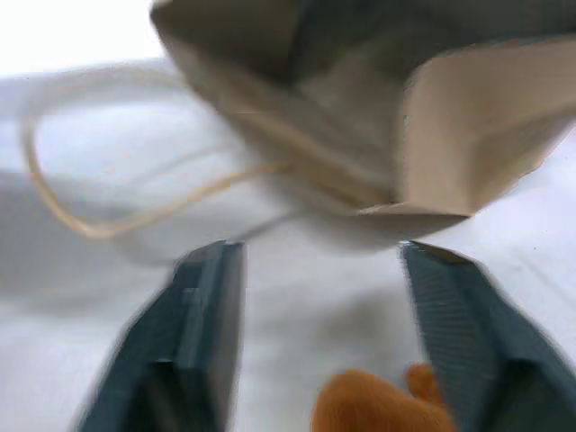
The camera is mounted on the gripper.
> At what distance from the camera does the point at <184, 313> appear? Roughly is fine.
The point at <184, 313> sits about 6cm away.
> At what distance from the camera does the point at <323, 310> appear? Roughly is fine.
The point at <323, 310> sits about 13cm away.
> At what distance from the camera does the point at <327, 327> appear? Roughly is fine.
The point at <327, 327> sits about 13cm away.
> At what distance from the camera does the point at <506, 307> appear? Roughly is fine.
The point at <506, 307> sits about 7cm away.
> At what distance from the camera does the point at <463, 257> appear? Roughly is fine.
The point at <463, 257> sits about 8cm away.
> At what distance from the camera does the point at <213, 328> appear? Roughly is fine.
The point at <213, 328> sits about 6cm away.
